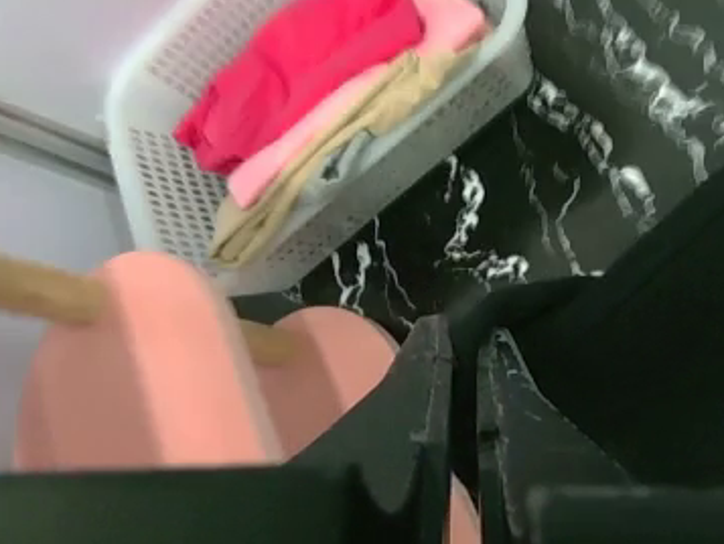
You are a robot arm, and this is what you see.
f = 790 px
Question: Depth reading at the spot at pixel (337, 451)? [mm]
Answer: About 89 mm.

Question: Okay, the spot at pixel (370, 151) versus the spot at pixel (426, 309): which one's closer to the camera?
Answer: The spot at pixel (370, 151).

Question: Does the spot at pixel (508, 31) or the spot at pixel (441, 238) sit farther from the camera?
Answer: Probably the spot at pixel (441, 238).

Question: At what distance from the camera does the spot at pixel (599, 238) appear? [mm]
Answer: Close to 512 mm.

